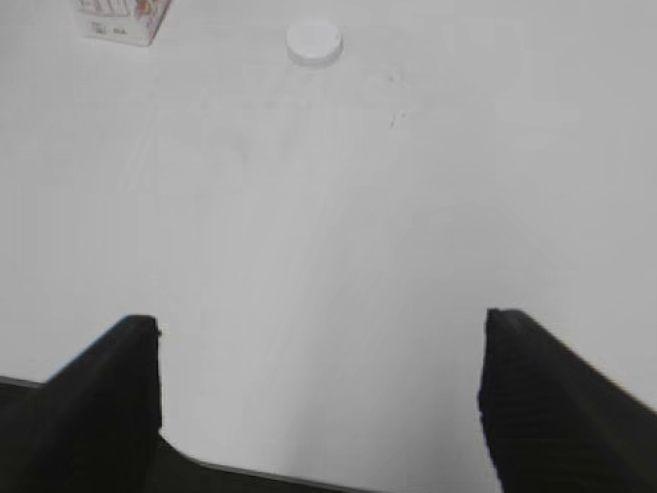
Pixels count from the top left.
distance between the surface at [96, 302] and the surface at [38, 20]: 237 mm
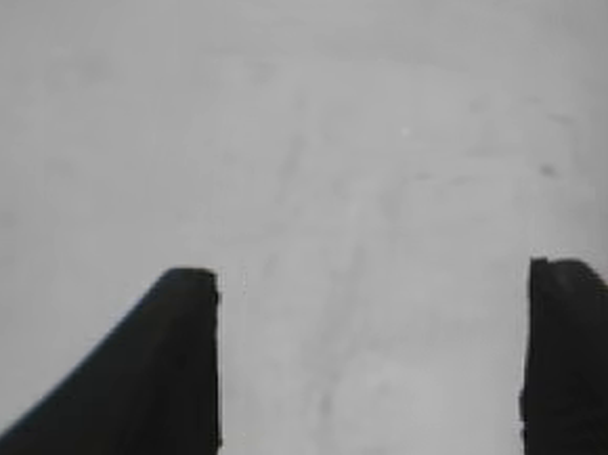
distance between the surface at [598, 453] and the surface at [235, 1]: 211 mm
